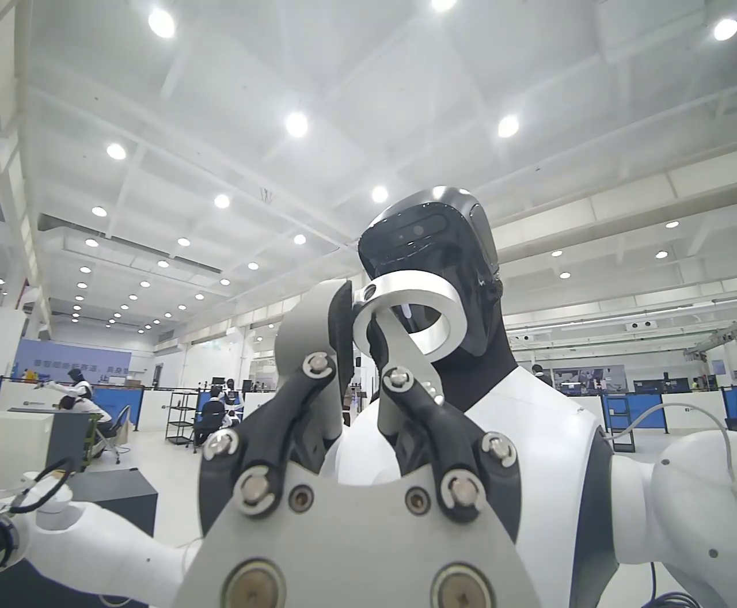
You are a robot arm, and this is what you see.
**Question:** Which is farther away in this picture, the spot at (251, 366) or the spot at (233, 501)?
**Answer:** The spot at (251, 366).

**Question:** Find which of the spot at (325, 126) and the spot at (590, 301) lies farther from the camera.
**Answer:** The spot at (590, 301) is the more distant one.

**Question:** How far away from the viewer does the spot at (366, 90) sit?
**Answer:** Approximately 2.53 m.

